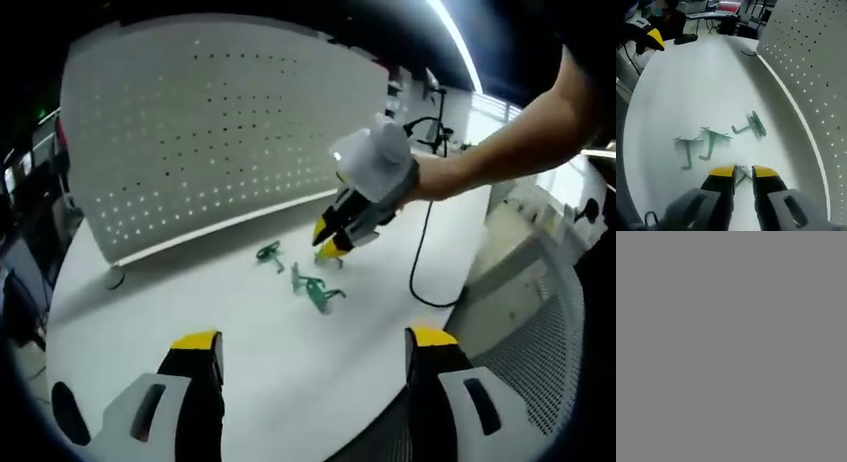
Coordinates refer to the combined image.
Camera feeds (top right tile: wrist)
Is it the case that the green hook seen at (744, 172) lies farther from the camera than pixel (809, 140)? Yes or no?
No.
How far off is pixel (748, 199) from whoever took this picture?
0.103 m.
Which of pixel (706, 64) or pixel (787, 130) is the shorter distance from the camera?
Pixel (787, 130).
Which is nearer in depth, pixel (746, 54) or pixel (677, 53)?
Pixel (677, 53).
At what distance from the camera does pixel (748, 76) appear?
0.232 m.
